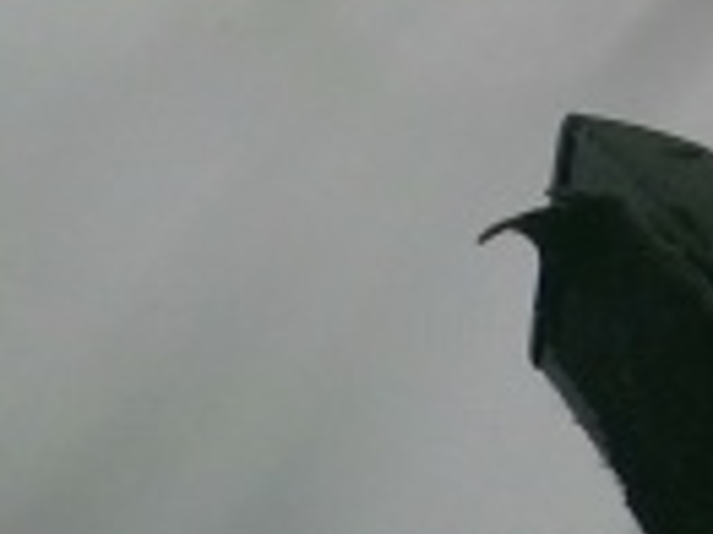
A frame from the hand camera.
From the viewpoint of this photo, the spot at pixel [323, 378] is 0.200 meters away.
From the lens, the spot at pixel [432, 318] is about 0.213 meters away.
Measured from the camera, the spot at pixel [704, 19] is 0.272 meters away.
